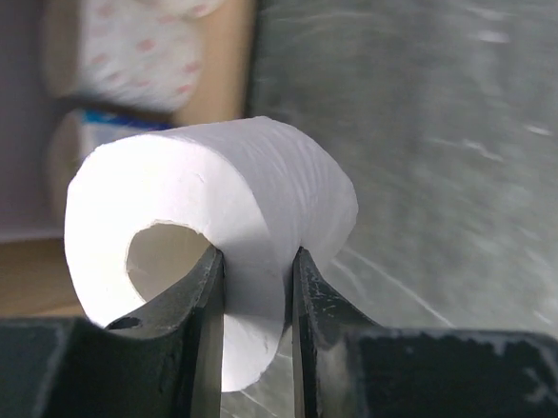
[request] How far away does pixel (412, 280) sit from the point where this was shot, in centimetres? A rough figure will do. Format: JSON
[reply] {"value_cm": 31}
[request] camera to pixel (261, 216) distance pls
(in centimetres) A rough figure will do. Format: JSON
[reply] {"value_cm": 12}
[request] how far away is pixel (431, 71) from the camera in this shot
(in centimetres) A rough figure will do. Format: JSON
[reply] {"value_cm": 30}
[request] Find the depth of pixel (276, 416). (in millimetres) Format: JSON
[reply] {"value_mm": 428}
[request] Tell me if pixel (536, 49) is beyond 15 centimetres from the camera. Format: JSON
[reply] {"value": true}
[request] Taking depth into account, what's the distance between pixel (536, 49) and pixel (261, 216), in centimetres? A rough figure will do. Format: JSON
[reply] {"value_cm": 25}
